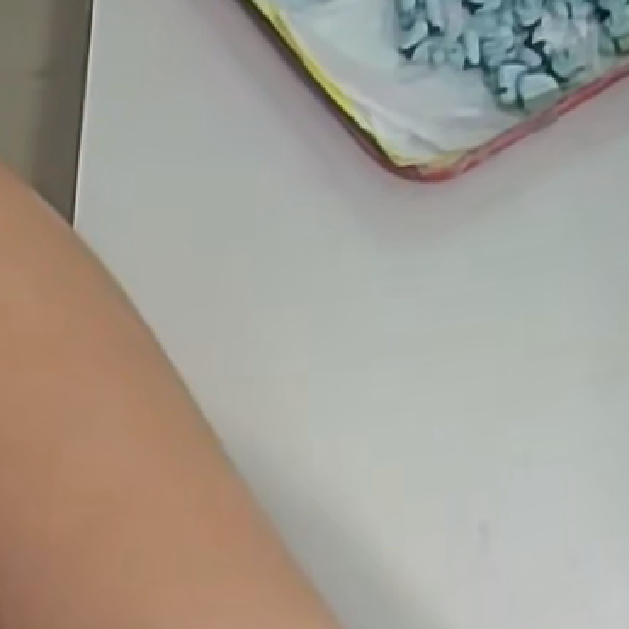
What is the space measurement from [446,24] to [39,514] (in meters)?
0.198

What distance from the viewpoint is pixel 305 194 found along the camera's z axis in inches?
14.29

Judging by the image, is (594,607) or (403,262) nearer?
(594,607)

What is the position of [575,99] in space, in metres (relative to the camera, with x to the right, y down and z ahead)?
(0.076, -0.063, 0.357)

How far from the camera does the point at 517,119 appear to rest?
1.182 feet

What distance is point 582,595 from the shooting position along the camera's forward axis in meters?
0.300

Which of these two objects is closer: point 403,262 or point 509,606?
point 509,606

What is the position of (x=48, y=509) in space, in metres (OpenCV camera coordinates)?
(-0.054, 0.039, 0.259)

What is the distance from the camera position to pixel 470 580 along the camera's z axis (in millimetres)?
305

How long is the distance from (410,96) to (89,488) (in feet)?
0.546

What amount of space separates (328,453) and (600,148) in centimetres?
11.8

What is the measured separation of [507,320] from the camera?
33.3 centimetres

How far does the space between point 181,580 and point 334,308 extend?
117 millimetres

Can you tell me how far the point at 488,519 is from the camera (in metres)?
0.311

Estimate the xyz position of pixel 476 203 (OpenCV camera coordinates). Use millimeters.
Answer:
(46, -32, 350)

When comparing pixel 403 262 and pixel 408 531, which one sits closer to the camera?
pixel 408 531

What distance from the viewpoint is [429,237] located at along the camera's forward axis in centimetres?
34.7

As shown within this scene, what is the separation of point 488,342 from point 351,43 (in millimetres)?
108

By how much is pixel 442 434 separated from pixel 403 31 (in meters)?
0.128

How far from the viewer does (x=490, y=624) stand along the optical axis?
299 millimetres

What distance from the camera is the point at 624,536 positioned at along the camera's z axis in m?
0.305
